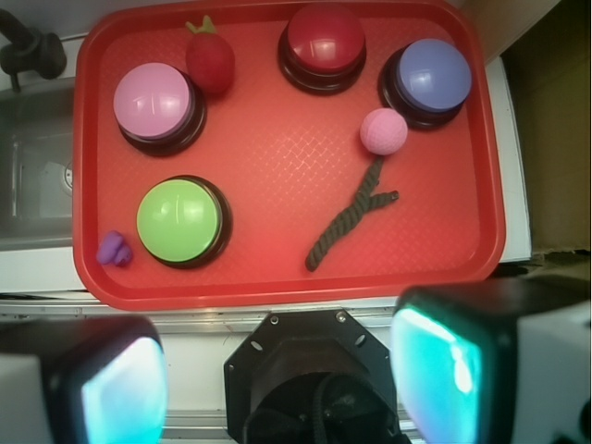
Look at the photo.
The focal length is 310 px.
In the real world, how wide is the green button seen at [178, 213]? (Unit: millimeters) 71
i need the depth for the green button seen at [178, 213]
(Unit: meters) 0.258
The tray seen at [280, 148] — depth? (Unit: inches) 11.7
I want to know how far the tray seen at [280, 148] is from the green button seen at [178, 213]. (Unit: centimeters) 11.5
